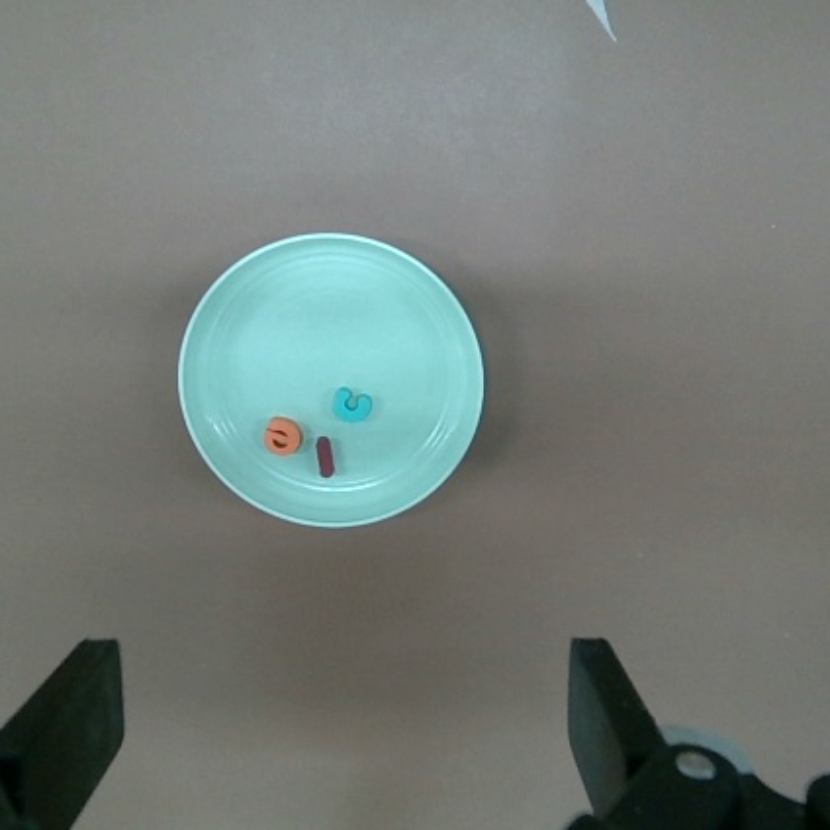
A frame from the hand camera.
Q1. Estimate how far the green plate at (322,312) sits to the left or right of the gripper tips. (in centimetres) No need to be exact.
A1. left: 4 centimeters

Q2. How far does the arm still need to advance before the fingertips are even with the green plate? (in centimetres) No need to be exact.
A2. 34 centimeters

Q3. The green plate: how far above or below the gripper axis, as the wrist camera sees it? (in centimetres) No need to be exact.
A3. up: 7 centimeters

